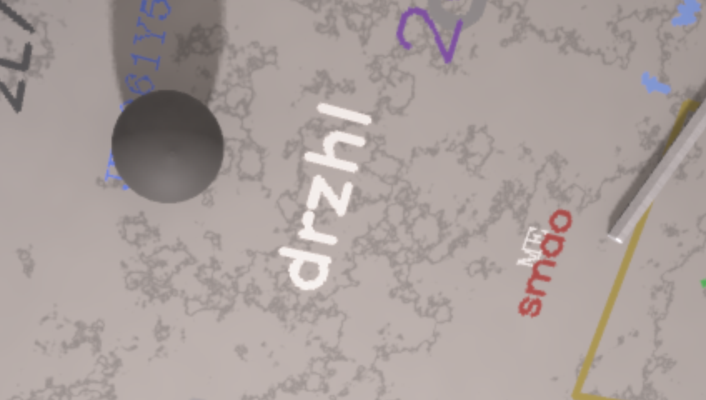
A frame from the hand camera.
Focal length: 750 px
How far away from the viewer does the ball at (167, 145) sit? Round it. I'd say 20 cm.
What is the true 3D distance from the ball at (167, 145) to the surface at (485, 69)? Round it. It comes to 11 cm.
How far from the camera would you say the surface at (485, 69) is? Round it. Its depth is about 26 cm.
How far does the camera sit from the surface at (237, 130)? Round it. Around 24 cm.
From the camera, how far is the surface at (165, 87)? Round it. The camera is 23 cm from the surface at (165, 87).
How far do you reckon the surface at (7, 20) is from the surface at (237, 130)? Round it. It's about 7 cm.
What's the camera depth reading for the surface at (7, 20)? Round it. Roughly 21 cm.
Checking: how far is the surface at (210, 199) from my camera right now? Round it. Around 24 cm.
